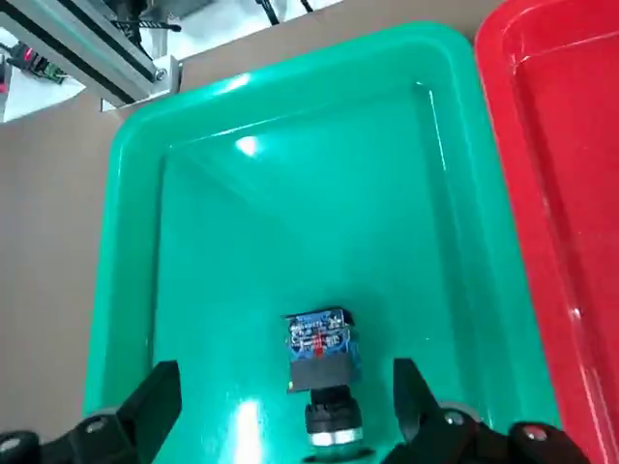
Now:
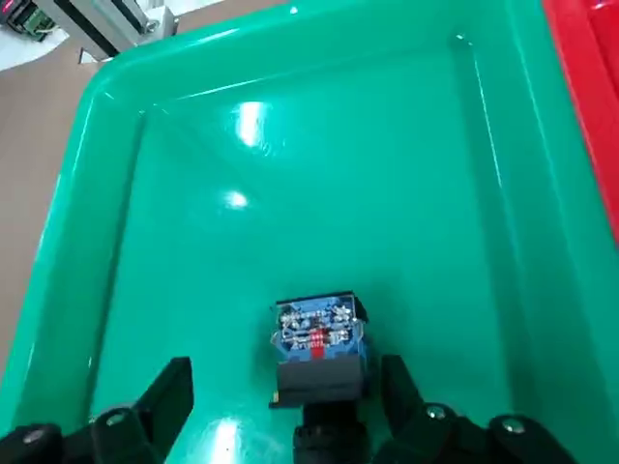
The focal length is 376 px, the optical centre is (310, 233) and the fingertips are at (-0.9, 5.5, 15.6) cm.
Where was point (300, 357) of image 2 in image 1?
[306, 357]
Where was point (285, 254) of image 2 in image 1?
[289, 273]
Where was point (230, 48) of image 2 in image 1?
[233, 101]
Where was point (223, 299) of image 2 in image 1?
[243, 308]
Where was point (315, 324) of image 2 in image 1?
[315, 332]
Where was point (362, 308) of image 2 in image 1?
[349, 316]
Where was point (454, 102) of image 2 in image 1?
[415, 138]
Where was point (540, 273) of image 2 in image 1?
[477, 275]
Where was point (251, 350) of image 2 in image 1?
[268, 347]
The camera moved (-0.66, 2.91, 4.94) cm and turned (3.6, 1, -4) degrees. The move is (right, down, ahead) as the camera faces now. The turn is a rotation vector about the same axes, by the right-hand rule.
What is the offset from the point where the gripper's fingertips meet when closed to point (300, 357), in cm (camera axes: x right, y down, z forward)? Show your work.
Same point in image 1: (306, 357)
Lens distortion: small
Without the rotation = (306, 357) rotated by (-3.6, -1, 4) degrees = (290, 383)
Shift in y = 383 - 357 = 26 px
Pixels from centre = 383 - 233 = 150 px
Depth = (focal length * move down - pixels from centre * move ahead) / shift = (376 * 2.91 - 150 * 4.94) / 26 = (1094.16 - 741) / 26 = 353.16 / 26 = 13.6 cm
Right of the camera = (x - centre x) * depth / focal length = (300 - 310) * 13.6 / 376 = -0.4 cm
Down from the camera = (y - centre y) * depth / focal length = (357 - 233) * 13.6 / 376 = 4.5 cm
Offset = (right, down, depth) - fingertips = (-0.4, 4.5, 13.6) - (-0.9, 5.5, 15.6) = (0.5, -1.0, -2.0) cm
Between the fingers? maybe
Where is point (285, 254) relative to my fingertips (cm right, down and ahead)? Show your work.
Same point in image 1: (289, 273)
Lens distortion: small
Without the rotation = (289, 273) rotated by (-3.6, -1, 4) degrees = (279, 295)
Shift in y = 295 - 254 = 41 px
Pixels from centre = 295 - 233 = 62 px
Depth = (focal length * move down - pixels from centre * move ahead) / shift = (376 * 2.91 - 62 * 4.94) / 41 = (1094.16 - 306.28) / 41 = 787.88 / 41 = 19.2 cm
Right of the camera = (x - centre x) * depth / focal length = (285 - 310) * 19.2 / 376 = -1.3 cm
Down from the camera = (y - centre y) * depth / focal length = (254 - 233) * 19.2 / 376 = 1.1 cm
Offset = (right, down, depth) - fingertips = (-1.3, 1.1, 19.2) - (-0.9, 5.5, 15.6) = (-0.4, -4.4, 3.6) cm
Between the fingers? no
